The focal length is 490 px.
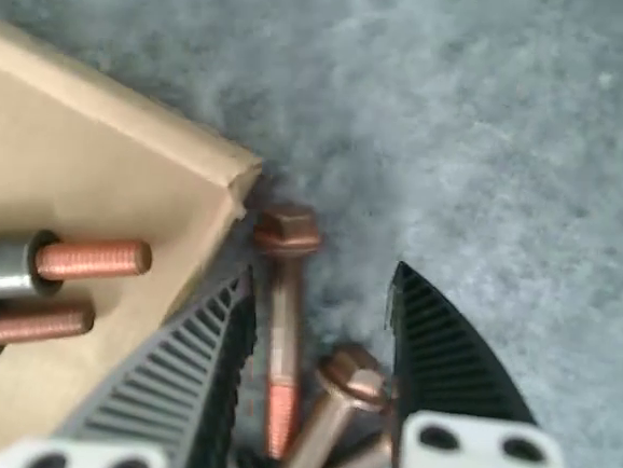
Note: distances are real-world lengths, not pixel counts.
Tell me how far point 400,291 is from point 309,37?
65 mm

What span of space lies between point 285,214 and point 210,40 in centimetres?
4.8

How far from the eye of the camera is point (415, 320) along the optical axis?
104mm

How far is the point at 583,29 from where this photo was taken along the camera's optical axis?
0.385 feet

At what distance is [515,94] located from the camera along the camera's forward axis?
122 mm

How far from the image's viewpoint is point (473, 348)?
0.314 ft

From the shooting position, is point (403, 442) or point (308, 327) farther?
point (308, 327)

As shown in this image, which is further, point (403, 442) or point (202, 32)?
point (202, 32)

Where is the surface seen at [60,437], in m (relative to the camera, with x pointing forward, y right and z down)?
(0.079, -0.041, 0.033)

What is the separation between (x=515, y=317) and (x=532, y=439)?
6.8 centimetres

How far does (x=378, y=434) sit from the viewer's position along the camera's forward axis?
14.0 cm

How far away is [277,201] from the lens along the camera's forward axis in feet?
0.42

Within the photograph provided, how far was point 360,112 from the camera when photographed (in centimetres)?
12.4

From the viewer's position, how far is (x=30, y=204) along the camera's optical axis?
12.7 cm

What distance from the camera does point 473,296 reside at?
135 millimetres

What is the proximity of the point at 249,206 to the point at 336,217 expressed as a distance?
23 millimetres

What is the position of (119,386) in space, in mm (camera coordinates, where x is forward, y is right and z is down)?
(89, -35, 28)

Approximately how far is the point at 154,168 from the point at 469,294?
90mm

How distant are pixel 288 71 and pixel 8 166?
0.08 meters

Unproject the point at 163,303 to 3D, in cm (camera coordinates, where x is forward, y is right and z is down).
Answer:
(13.4, -4.1, 1.9)

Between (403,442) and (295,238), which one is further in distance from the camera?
(295,238)
